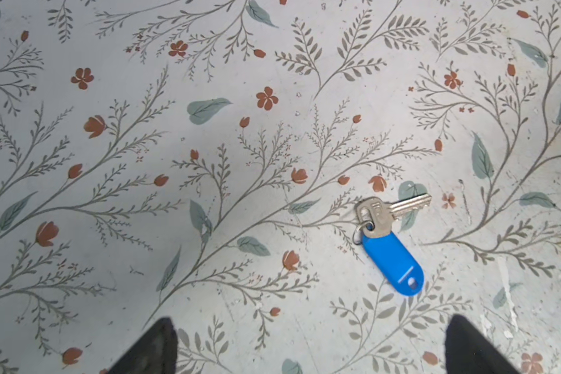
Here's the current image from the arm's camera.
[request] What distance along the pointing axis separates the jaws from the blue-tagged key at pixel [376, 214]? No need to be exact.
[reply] 0.12 m
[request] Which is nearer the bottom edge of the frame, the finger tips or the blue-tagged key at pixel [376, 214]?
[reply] the finger tips
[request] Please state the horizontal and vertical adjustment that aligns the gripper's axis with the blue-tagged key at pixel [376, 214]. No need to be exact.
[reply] 0.05 m right and 0.06 m down
